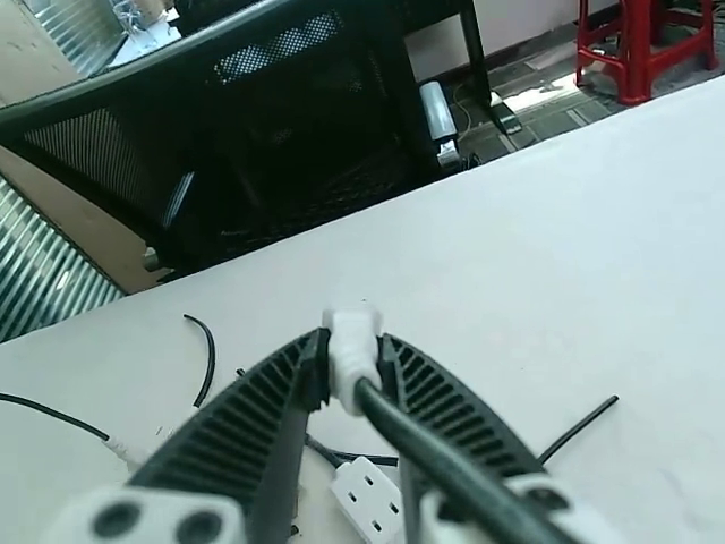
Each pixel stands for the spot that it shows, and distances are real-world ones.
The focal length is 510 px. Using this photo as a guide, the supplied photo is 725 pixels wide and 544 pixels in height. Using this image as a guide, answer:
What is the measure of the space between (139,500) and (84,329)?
49.5 cm

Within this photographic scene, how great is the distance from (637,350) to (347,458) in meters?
0.179

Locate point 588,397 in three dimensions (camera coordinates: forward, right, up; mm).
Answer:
(284, 118, -69)

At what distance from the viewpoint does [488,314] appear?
13.65 inches

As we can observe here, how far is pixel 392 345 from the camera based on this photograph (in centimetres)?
12.6

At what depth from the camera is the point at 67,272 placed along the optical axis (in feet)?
3.786

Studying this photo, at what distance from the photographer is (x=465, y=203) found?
1.441 ft

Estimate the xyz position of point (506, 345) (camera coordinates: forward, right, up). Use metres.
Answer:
(0.325, 0.084, -0.046)

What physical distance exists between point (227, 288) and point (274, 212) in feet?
0.976

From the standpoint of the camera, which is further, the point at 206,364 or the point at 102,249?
the point at 102,249

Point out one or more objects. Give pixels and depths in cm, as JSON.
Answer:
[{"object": "white plug", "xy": [349, 329], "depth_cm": 13.3}]

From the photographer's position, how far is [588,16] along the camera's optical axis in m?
1.670

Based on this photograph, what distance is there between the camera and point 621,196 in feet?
1.258

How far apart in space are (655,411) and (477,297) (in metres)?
0.131

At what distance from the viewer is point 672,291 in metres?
0.313

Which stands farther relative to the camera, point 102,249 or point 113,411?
point 102,249

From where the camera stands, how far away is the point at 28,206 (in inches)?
42.50

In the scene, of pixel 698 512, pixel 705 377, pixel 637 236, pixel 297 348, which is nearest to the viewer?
pixel 297 348
